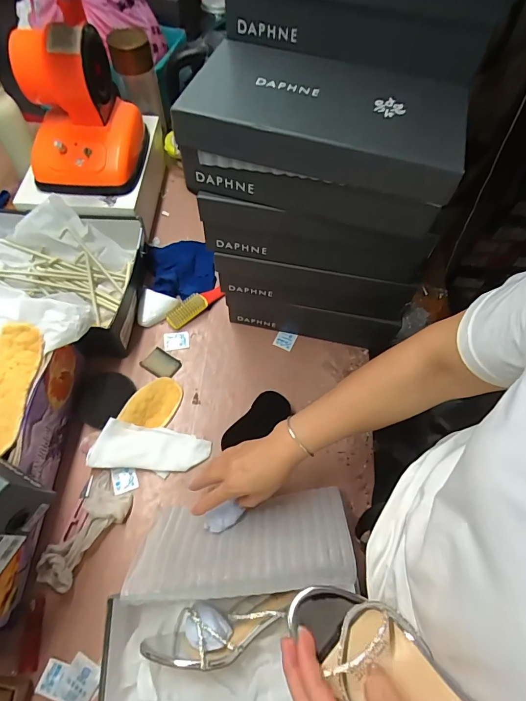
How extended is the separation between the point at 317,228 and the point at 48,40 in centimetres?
51.0

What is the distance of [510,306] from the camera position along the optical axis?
11.84 inches

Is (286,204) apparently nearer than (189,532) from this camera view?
Yes

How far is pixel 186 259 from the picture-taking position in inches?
29.70

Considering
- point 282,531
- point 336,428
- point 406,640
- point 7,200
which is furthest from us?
point 7,200

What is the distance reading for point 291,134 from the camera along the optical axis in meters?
0.38

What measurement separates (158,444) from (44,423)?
16.1cm

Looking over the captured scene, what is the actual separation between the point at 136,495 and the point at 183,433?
0.11m

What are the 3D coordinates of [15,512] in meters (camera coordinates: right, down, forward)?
(-0.241, 0.159, 0.372)

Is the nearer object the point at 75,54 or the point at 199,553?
the point at 199,553

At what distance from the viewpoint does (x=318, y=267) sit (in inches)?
21.20

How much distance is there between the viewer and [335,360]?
2.261ft

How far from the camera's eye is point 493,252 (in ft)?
4.05

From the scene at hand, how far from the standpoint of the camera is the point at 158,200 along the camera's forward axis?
823mm

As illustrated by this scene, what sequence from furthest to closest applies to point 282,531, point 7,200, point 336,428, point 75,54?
point 7,200, point 75,54, point 282,531, point 336,428

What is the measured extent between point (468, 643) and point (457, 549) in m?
0.06

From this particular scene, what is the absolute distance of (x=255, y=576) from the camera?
1.498ft

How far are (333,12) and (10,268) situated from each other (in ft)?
2.08

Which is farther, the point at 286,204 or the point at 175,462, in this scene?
the point at 175,462

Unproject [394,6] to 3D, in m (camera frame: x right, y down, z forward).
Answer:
(0.131, -0.343, 0.380)

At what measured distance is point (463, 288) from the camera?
135.5 cm

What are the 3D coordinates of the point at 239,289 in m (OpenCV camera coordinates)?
(-0.039, -0.099, 0.620)

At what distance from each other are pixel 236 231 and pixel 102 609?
53.6 centimetres
